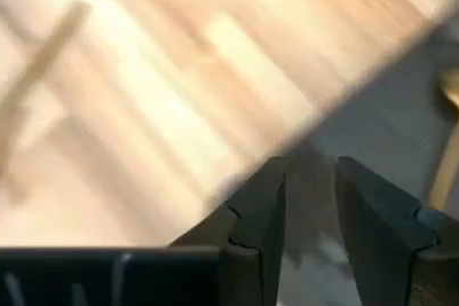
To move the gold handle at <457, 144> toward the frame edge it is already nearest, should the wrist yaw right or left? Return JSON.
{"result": "left"}

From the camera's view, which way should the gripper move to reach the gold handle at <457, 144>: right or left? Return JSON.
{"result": "right"}

